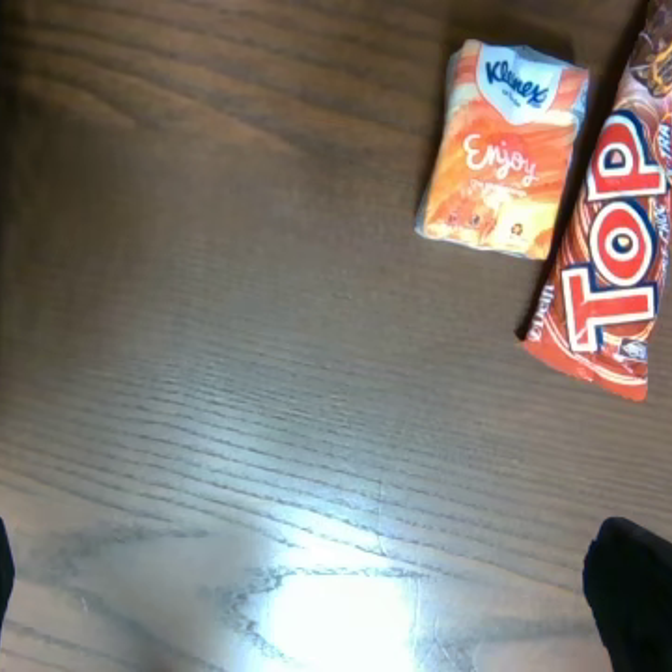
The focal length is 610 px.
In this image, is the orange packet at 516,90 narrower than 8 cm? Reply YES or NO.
YES

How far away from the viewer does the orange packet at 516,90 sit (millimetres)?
223 mm.

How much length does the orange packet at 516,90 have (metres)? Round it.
Somewhere around 0.08 m.

